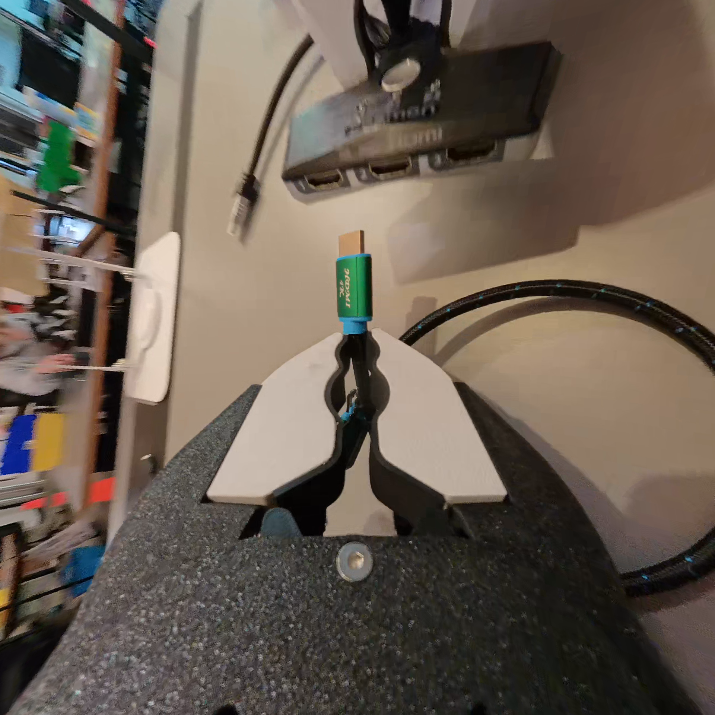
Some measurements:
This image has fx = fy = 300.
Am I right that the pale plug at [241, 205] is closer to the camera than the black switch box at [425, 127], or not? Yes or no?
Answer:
No.
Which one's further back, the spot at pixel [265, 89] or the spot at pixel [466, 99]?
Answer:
spot at pixel [265, 89]
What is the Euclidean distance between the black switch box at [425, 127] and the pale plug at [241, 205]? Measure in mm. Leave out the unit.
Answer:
238
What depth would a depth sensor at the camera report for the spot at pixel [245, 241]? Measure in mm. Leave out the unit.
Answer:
292
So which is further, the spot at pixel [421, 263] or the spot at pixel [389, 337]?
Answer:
spot at pixel [421, 263]
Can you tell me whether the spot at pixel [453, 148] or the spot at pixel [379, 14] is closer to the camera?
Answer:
spot at pixel [453, 148]
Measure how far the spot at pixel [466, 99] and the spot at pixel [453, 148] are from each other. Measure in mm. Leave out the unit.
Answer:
15
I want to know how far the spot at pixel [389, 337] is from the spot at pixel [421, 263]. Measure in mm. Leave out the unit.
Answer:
73
